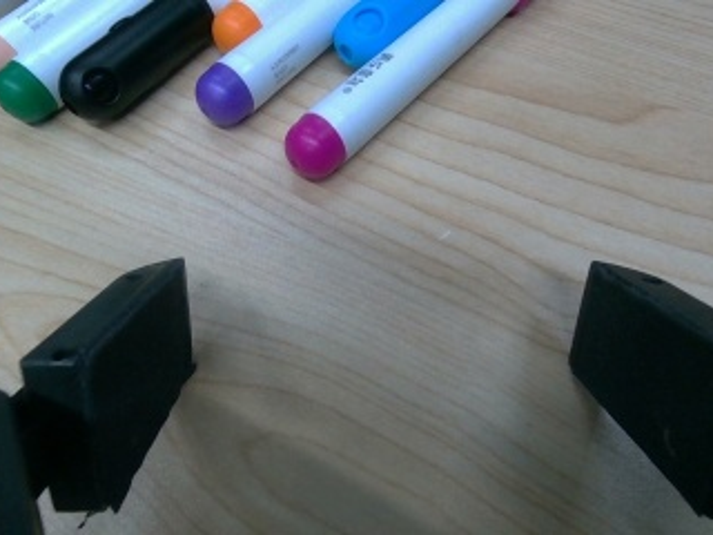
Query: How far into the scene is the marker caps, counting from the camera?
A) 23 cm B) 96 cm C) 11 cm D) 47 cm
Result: C
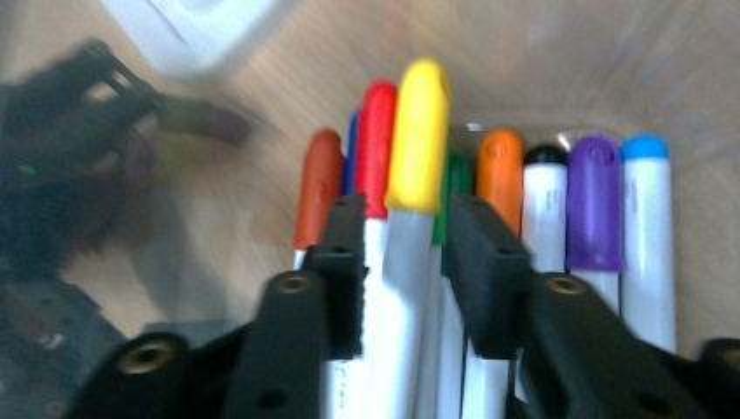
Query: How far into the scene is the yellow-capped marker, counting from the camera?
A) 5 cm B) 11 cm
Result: B
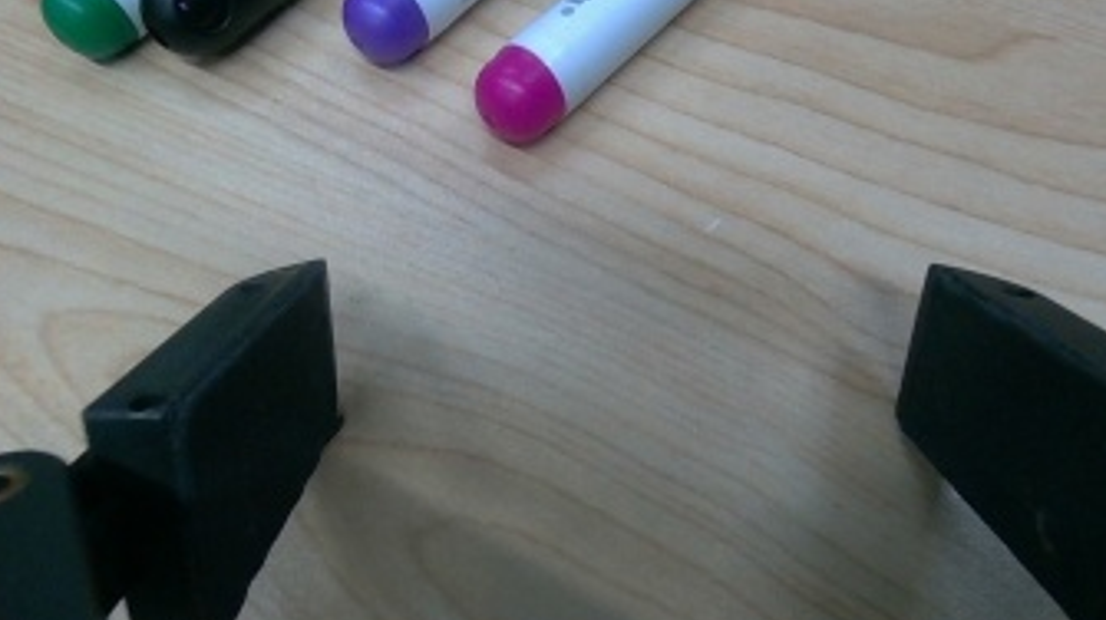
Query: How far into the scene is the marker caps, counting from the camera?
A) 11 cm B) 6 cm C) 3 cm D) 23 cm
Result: A
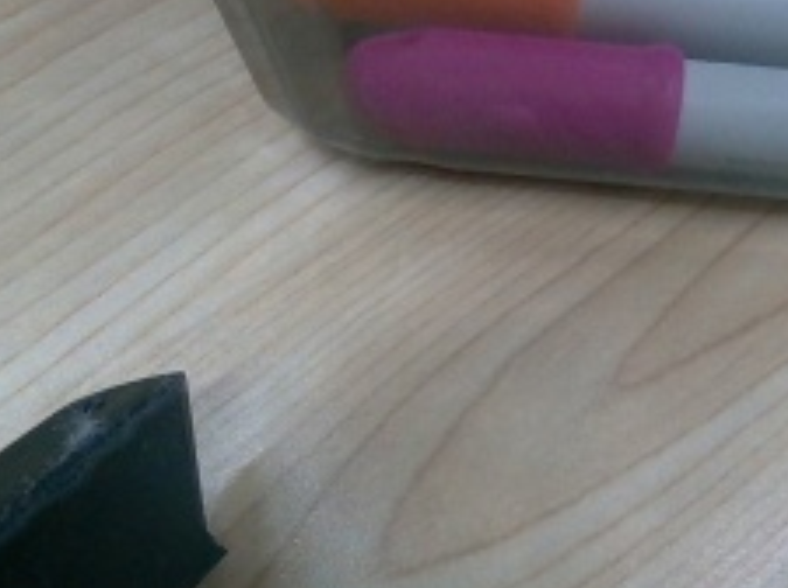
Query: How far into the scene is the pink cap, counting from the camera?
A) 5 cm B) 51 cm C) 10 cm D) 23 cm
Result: C
